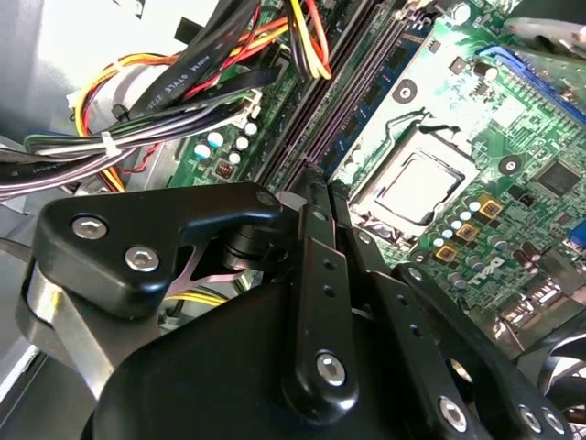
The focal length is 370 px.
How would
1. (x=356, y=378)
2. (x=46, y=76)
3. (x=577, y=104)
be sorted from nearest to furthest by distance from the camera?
(x=356, y=378)
(x=577, y=104)
(x=46, y=76)

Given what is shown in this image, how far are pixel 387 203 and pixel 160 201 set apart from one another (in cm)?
14.2

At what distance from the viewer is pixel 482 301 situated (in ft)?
0.823

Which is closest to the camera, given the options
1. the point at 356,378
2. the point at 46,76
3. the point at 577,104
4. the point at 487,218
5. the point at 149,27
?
the point at 356,378

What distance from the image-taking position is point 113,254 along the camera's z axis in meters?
0.068

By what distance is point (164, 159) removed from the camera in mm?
201

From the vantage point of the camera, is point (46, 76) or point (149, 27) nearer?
point (149, 27)

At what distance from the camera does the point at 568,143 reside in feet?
0.620

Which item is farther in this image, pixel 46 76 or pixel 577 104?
pixel 46 76

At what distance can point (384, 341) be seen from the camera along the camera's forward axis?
0.271 ft

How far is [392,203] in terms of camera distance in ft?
0.661

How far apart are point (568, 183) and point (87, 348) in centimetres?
23.8

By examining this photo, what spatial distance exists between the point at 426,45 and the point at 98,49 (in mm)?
160

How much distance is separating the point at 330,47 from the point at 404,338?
111mm

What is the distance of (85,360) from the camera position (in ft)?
0.218

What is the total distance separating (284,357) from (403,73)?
14.2 centimetres

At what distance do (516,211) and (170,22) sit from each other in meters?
0.205

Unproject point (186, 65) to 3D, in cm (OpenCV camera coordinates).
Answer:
(-3.3, -4.7, 11.2)

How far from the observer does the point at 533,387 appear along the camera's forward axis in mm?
89

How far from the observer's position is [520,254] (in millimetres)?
227

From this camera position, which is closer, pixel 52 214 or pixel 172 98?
pixel 52 214

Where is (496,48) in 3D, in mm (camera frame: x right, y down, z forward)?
(86, -71, 151)

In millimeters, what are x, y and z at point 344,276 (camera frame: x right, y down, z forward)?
(13, 15, 92)
